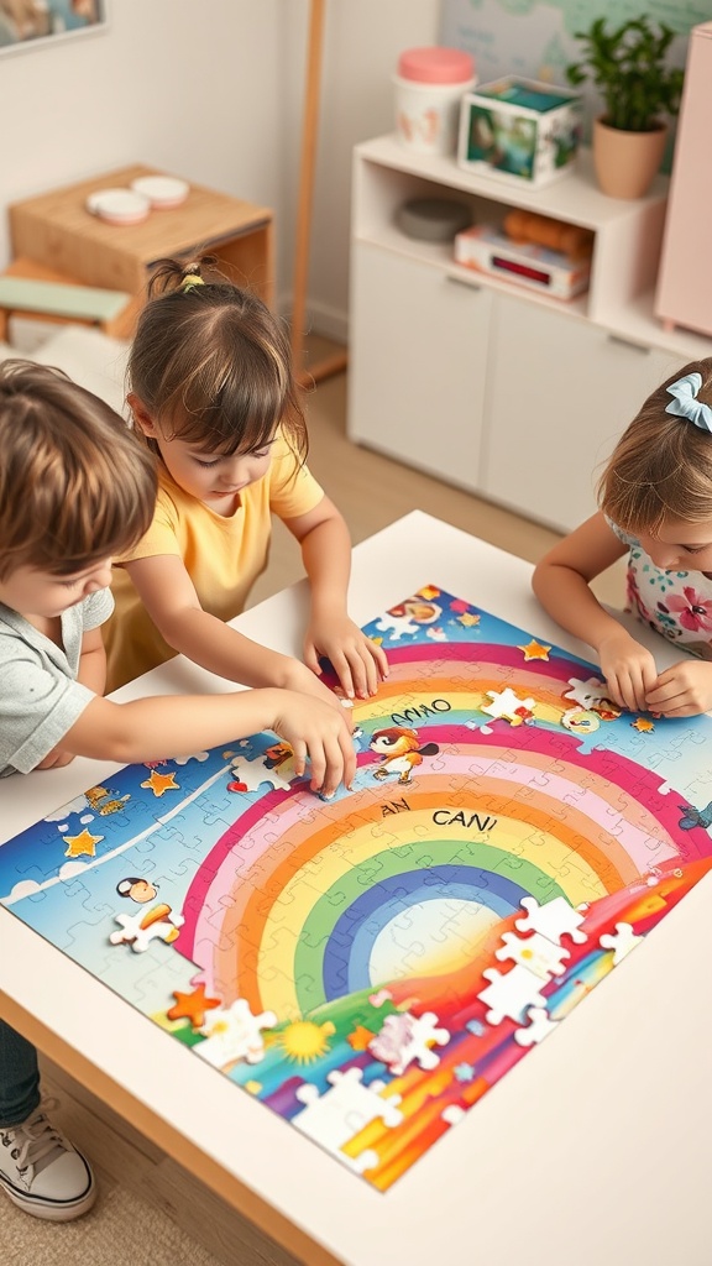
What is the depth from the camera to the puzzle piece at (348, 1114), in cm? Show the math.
Opposite edges: (296, 1094), (378, 1156)
Actual size across the view ≈ 7.6 cm
Apparent size = √((378 - 296)² + (1156 - 1094)²) = 103 px
Focal length ≈ 1270 px
Depth = focal length · actual size / apparent size = 1270 · 7.6 / 103 = 93.7 cm
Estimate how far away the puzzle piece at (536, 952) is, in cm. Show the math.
Opposite edges: (503, 941), (566, 966)
Actual size across the view ≈ 5.7 cm
Apparent size = √((566 - 503)² + (966 - 941)²) = 68 px
Depth = focal length · actual size / apparent size = 1270 · 5.7 / 68 = 106.5 cm
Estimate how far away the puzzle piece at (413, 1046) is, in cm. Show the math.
Opposite edges: (369, 1043), (448, 1042)
Actual size across the view ≈ 6.1 cm
Apparent size = √((448 - 369)² + (1043 - 1042)²) = 79 px
Depth = focal length · actual size / apparent size = 1270 · 6.1 / 79 = 98.1 cm
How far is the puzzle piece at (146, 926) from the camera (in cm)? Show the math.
Opposite edges: (109, 941), (183, 918)
Actual size across the view ≈ 6.6 cm
Apparent size = √((183 - 109)² + (941 - 918)²) = 77 px
Depth = focal length · actual size / apparent size = 1270 · 6.6 / 77 = 108.9 cm
